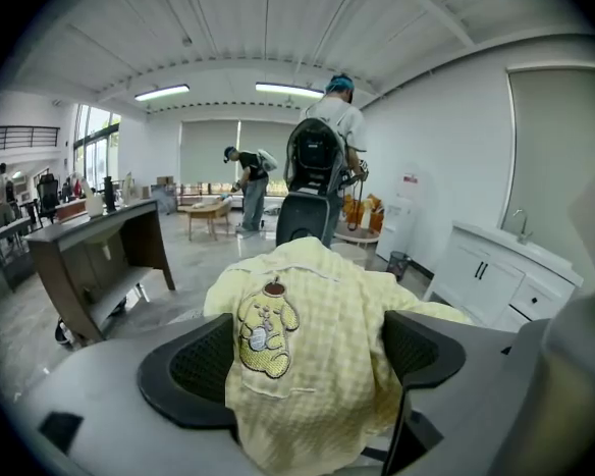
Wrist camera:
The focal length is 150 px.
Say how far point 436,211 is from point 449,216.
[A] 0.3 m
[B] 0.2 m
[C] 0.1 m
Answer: [B] 0.2 m
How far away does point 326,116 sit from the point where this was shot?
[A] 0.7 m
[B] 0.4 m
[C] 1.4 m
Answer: [A] 0.7 m
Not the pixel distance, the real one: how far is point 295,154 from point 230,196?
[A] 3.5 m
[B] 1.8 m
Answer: [A] 3.5 m
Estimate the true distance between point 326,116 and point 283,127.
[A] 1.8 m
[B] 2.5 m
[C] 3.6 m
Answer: [C] 3.6 m
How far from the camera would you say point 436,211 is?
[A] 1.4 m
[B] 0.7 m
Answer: [A] 1.4 m
